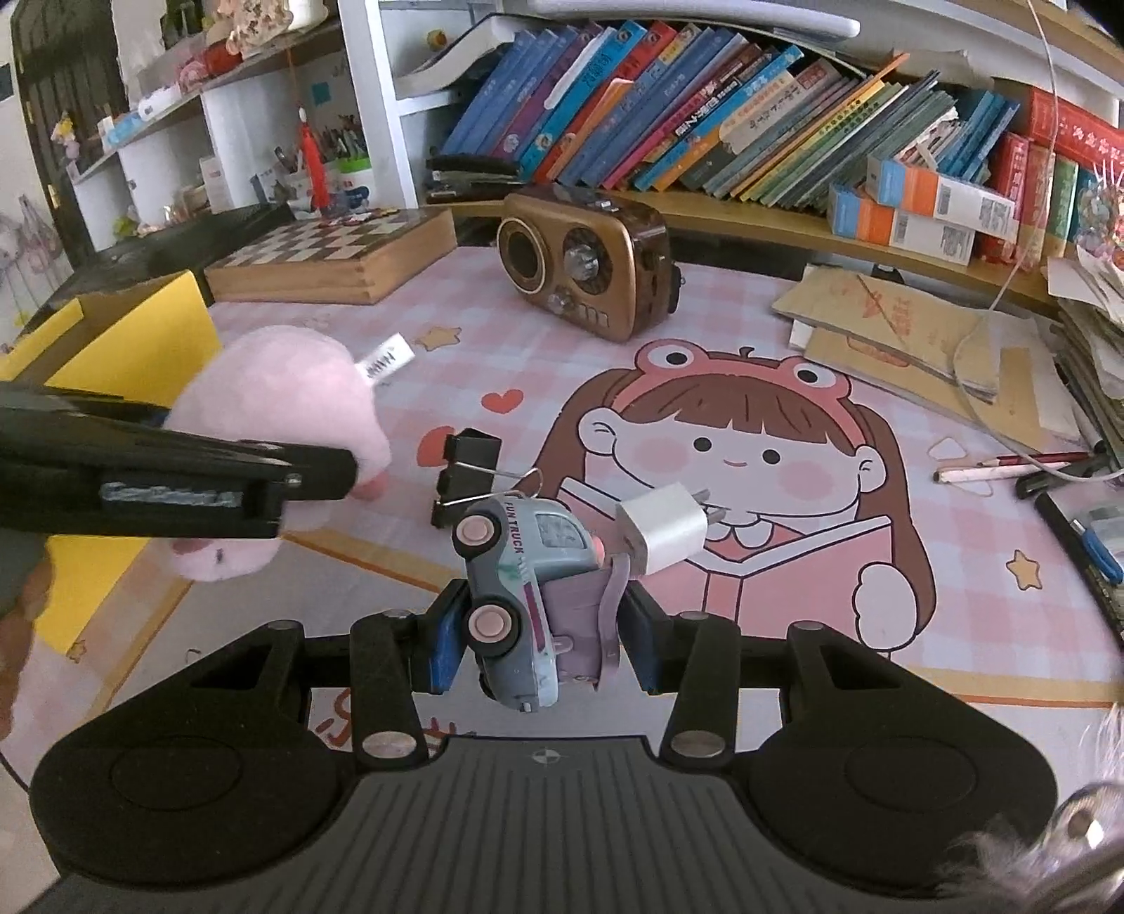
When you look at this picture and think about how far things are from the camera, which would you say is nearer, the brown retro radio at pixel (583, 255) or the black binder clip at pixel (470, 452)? black binder clip
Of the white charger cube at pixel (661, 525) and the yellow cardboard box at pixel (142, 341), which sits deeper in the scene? yellow cardboard box
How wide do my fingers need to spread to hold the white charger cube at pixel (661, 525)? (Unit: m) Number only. 0.034
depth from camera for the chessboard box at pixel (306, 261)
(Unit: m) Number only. 0.431
